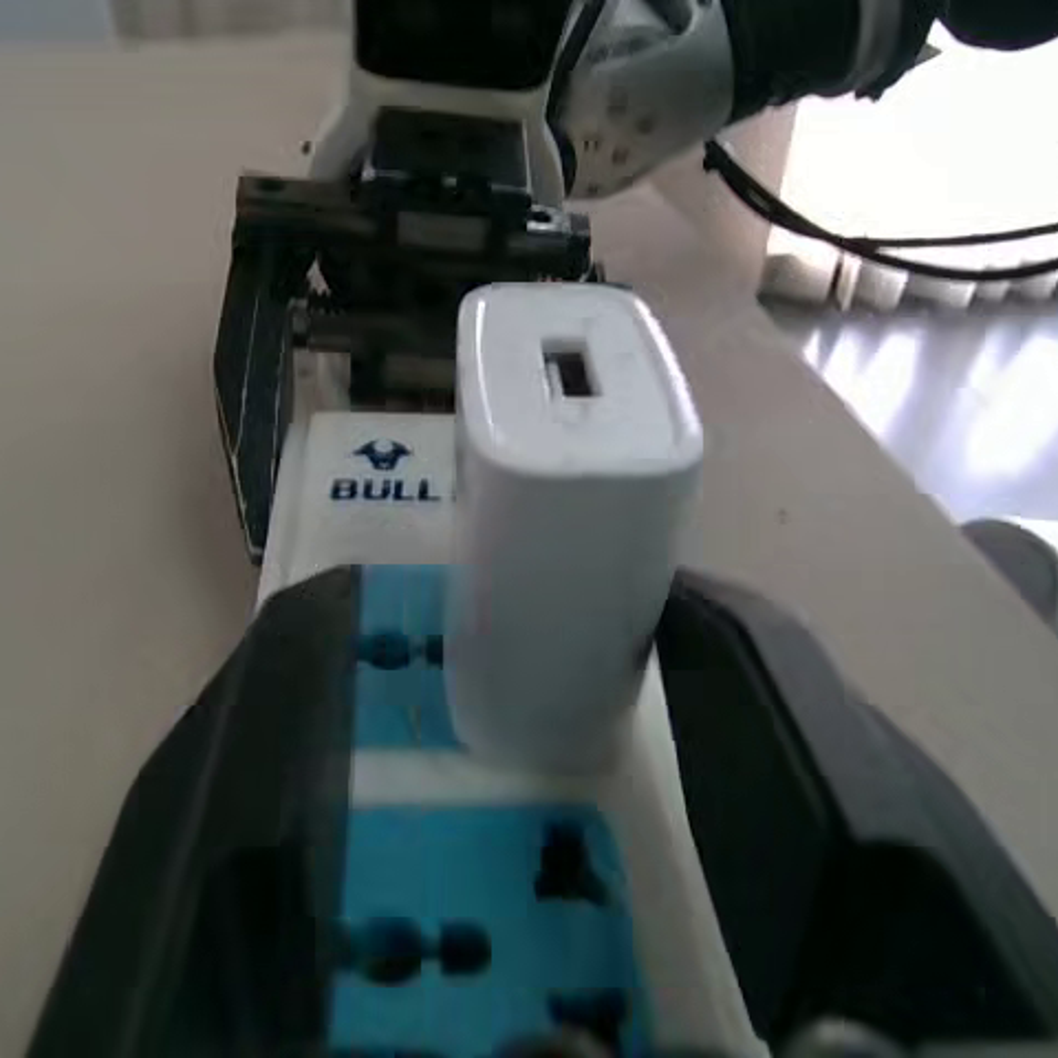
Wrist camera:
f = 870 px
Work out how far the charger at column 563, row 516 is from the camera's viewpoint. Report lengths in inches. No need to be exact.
Its depth is about 3 inches.
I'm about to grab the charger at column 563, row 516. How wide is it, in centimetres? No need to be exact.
2 centimetres
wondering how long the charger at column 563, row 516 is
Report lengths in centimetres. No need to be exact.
6 centimetres, roughly.
